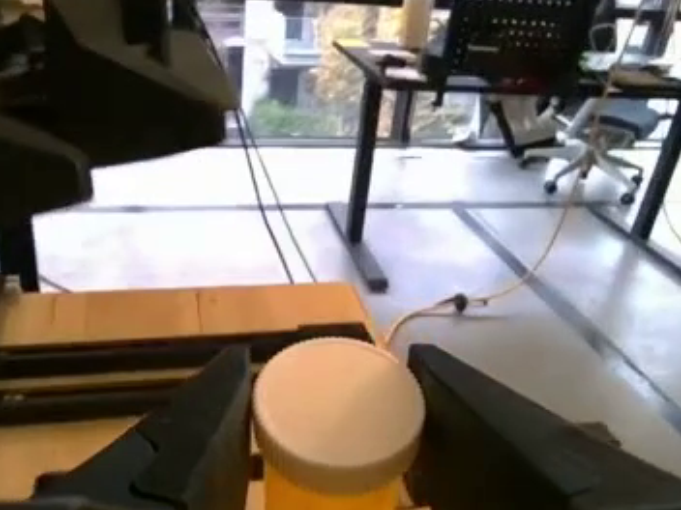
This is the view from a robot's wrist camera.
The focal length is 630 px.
The camera sees pixel x=337, y=161 at a depth of 11.5 ft.
The distance between the lens and pixel x=583, y=43 is 7.1 ft.
From the viewpoint of this photo, pixel x=186, y=340 is 1.7 ft away.
The scene depth at pixel x=660, y=167 is 9.5 ft.
The distance between the lens and pixel x=258, y=113 is 11.8 ft.
Straight-line distance, pixel x=134, y=443 to pixel x=569, y=302: 8.4 ft.
